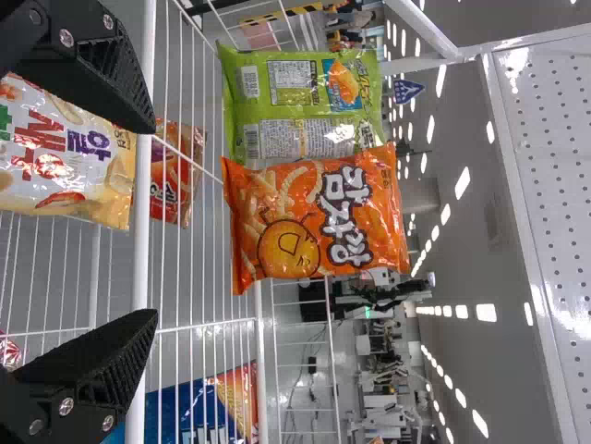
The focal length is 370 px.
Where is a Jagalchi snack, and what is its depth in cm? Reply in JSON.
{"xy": [310, 217], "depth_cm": 44.0}
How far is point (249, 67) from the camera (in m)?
0.459
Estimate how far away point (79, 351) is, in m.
0.116
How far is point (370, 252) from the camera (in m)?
0.458
